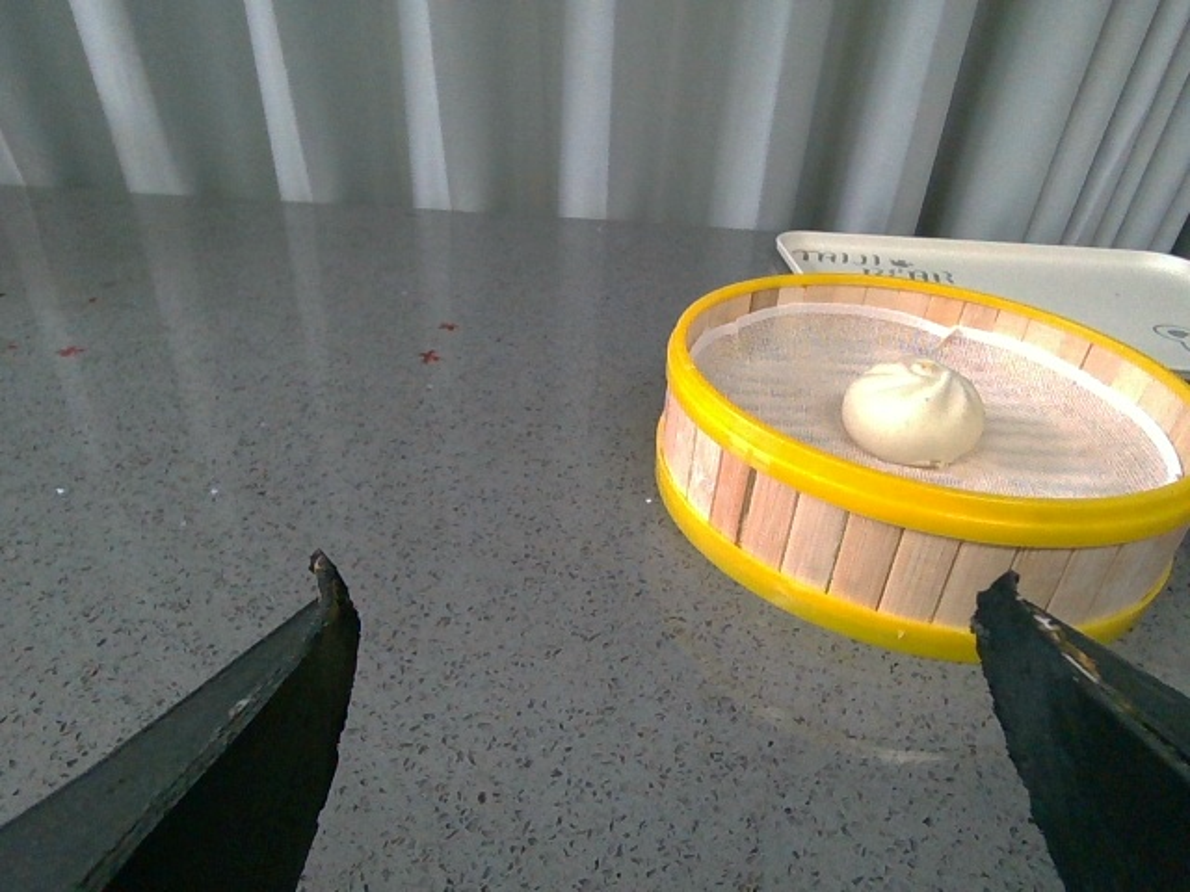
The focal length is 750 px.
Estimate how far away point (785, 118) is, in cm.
67.8
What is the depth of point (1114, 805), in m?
0.077
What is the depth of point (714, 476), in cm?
28.4
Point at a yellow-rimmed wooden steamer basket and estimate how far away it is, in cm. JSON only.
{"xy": [878, 552], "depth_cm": 24.7}
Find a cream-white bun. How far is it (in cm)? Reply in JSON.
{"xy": [912, 409], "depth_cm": 30.9}
